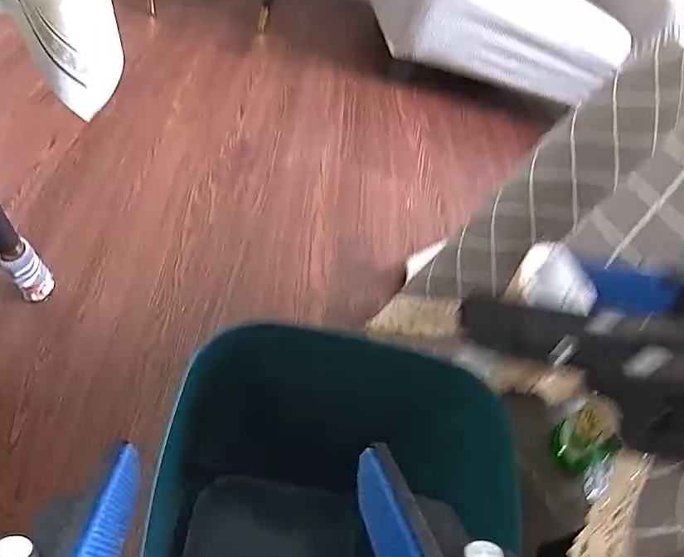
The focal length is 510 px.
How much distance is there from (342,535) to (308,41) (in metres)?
1.122

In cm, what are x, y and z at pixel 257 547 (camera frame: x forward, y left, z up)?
(46.6, 7.9, -27.5)

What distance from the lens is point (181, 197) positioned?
0.751 meters

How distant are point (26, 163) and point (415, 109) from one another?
81.3 centimetres

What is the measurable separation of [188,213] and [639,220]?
2.067ft

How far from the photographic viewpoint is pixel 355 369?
35.7 cm

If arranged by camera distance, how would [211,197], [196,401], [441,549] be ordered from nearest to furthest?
[441,549] < [196,401] < [211,197]

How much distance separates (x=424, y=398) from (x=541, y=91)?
1.034 meters

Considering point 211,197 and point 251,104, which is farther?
point 251,104

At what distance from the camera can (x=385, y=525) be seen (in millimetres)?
93

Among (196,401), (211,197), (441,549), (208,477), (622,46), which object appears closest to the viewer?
(441,549)

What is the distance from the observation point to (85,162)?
0.748 meters

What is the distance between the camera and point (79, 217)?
0.674 m

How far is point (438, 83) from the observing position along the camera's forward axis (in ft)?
4.057

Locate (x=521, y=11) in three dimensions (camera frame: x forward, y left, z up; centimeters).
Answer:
(94.6, -40.8, 57.2)

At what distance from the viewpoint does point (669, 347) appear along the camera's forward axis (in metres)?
0.103

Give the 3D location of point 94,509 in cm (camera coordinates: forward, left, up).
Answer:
(8.1, 4.6, -4.4)

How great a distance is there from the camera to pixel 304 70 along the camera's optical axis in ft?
3.592

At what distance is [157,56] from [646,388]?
1.145 m

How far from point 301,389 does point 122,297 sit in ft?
1.149

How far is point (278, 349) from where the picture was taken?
1.104 feet

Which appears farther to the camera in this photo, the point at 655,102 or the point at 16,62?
the point at 16,62

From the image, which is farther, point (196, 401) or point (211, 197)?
point (211, 197)
